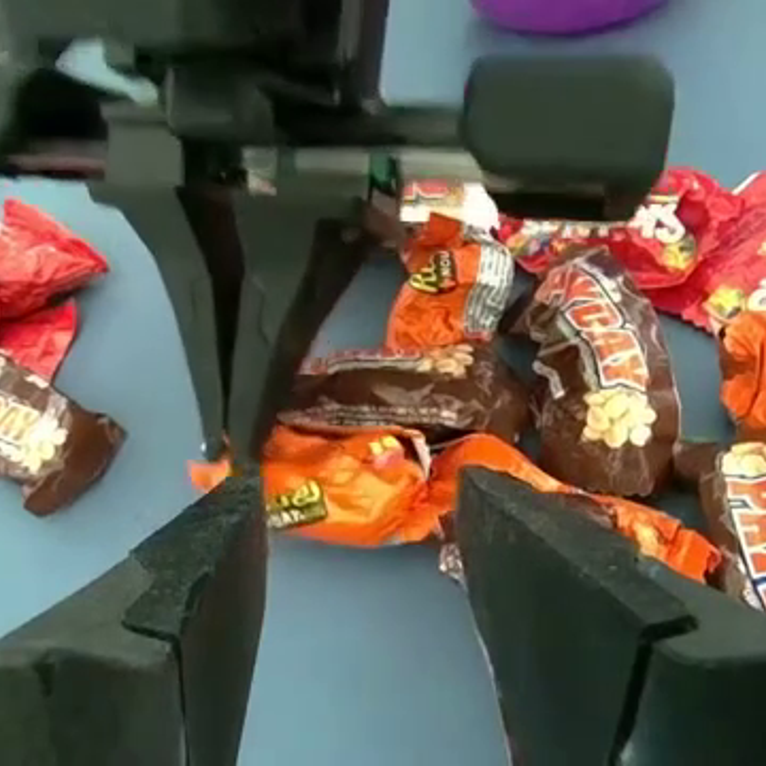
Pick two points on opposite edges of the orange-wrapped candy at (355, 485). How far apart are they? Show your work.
Real size ≈ 3.1 cm
Endpoints: (354, 545), (356, 430)
Size in pixels = √((356 − 354)² + (545 − 430)²) = 115 px
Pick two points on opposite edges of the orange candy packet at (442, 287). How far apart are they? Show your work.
Real size ≈ 3.2 cm
Endpoints: (407, 279), (504, 302)
Size in pixels = √((504 − 407)² + (302 − 279)²) = 100 px
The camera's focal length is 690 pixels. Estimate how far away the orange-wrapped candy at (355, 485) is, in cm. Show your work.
Depth = focal length × real size / size in pixels = 690 × 3.1 / 115 = 18.6 cm
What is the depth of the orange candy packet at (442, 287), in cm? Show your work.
Depth = focal length × real size / size in pixels = 690 × 3.2 / 100 = 22.1 cm
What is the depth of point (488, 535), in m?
0.091
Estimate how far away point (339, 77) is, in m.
0.158
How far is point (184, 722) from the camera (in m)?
0.062
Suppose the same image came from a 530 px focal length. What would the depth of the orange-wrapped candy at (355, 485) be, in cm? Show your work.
Depth = focal length × real size / size in pixels = 530 × 3.1 / 115 = 14.3 cm
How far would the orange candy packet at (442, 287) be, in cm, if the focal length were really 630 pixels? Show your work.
Depth = focal length × real size / size in pixels = 630 × 3.2 / 100 = 20.2 cm
